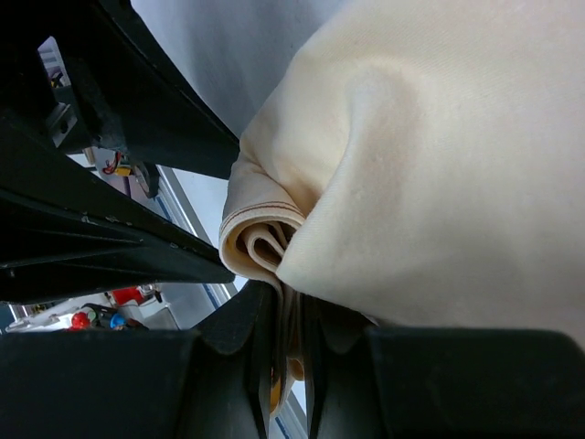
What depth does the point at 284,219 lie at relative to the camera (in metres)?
0.10

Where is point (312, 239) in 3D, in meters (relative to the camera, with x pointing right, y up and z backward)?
(0.005, -0.005, -0.086)

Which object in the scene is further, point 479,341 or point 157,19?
point 157,19

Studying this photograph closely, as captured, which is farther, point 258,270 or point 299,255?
point 258,270

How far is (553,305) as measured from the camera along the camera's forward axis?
7.1 centimetres

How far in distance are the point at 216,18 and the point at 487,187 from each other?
12.2 centimetres

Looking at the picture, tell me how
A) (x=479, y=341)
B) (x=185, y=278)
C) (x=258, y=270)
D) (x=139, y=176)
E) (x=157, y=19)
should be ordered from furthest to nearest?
(x=139, y=176), (x=157, y=19), (x=185, y=278), (x=258, y=270), (x=479, y=341)

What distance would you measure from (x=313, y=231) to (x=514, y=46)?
5.2 centimetres

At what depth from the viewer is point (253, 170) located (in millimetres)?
124

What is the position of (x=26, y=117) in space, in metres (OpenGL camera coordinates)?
(-0.093, 0.035, -0.125)

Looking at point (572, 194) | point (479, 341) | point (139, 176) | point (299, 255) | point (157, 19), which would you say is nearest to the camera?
point (479, 341)

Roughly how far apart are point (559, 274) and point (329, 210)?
4.7cm

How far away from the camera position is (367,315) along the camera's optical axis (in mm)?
91

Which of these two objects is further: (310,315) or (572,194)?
(310,315)

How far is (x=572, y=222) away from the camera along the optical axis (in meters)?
0.06

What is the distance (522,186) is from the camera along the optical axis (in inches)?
2.62

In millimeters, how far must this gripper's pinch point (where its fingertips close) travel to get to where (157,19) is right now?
149

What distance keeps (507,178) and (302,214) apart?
53 millimetres

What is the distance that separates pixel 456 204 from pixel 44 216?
0.11 meters

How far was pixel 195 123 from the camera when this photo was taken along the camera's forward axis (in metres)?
0.14

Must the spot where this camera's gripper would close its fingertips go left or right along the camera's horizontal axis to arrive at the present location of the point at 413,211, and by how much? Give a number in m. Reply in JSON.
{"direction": "right", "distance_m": 0.030}

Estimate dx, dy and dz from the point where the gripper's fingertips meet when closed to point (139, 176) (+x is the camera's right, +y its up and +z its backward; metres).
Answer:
(-0.144, 0.059, -0.200)

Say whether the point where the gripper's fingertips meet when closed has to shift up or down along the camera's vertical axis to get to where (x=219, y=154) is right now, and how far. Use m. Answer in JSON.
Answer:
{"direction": "up", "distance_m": 0.046}

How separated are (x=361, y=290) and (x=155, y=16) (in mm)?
187

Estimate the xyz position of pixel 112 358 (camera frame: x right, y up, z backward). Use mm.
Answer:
(-16, -12, -32)

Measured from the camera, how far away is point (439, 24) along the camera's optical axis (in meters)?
0.07

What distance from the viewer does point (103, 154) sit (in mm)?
379
